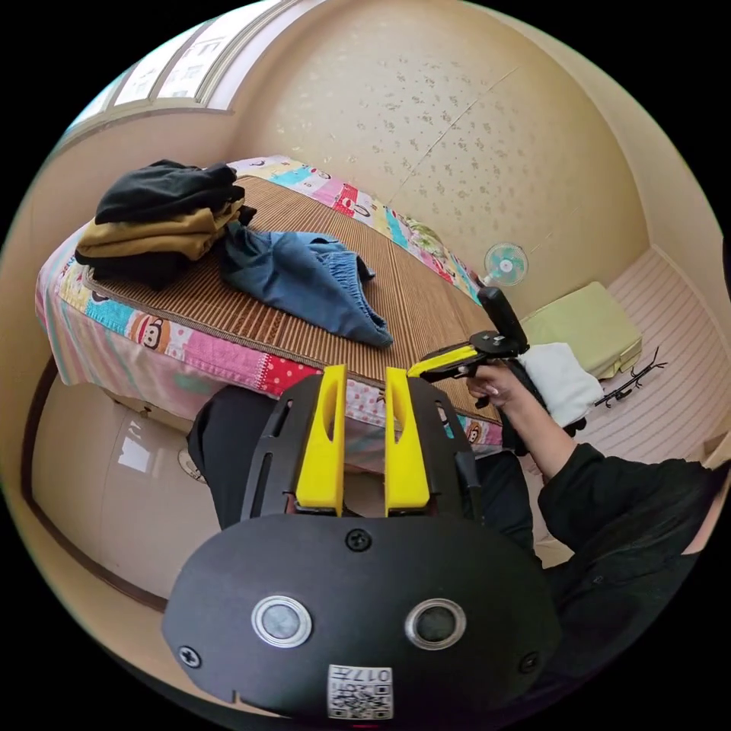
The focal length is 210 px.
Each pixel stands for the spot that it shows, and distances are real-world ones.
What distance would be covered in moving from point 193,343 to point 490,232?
2001mm

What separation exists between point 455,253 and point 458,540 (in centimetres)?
195.7

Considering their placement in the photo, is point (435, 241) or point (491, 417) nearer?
point (491, 417)

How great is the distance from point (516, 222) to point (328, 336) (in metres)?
1.941

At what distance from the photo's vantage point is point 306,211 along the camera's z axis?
61.1 cm

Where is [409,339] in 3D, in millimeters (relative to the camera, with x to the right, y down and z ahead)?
(96, -82, 510)

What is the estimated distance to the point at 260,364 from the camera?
0.282m

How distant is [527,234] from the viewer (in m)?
1.302

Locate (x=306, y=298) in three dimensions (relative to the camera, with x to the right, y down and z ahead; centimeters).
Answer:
(-11.0, -13.0, 35.1)

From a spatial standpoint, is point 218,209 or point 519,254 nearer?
point 218,209

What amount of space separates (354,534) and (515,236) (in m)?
2.152

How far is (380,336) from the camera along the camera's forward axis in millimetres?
398

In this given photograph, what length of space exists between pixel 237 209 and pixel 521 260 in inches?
70.18

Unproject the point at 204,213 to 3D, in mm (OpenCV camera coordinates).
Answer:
(-236, -229, 198)

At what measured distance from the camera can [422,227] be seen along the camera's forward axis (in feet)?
4.127

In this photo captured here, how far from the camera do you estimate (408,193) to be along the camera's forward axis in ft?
3.979

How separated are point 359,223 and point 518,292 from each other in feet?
5.876

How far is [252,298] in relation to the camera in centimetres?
32.1

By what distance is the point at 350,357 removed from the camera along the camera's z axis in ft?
1.230

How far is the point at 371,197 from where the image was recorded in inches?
49.01

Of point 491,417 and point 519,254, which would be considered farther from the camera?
point 519,254

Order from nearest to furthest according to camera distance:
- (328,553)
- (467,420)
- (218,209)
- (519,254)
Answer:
1. (328,553)
2. (218,209)
3. (467,420)
4. (519,254)

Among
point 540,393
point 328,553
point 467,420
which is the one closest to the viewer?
point 328,553
